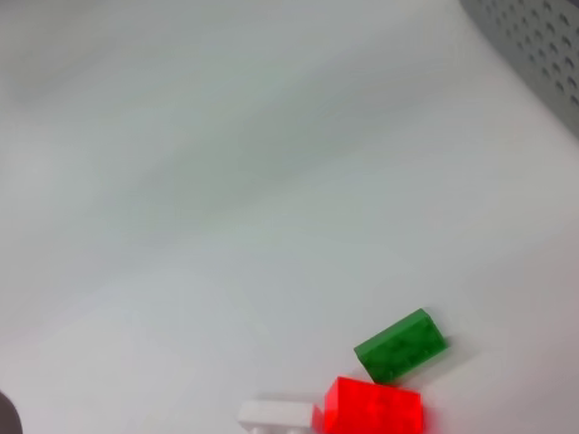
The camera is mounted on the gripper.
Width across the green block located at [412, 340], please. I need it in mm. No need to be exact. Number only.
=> 17
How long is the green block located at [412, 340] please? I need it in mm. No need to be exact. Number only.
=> 31
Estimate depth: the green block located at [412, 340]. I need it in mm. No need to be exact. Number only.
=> 295
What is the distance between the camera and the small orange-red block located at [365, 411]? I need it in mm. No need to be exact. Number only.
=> 280
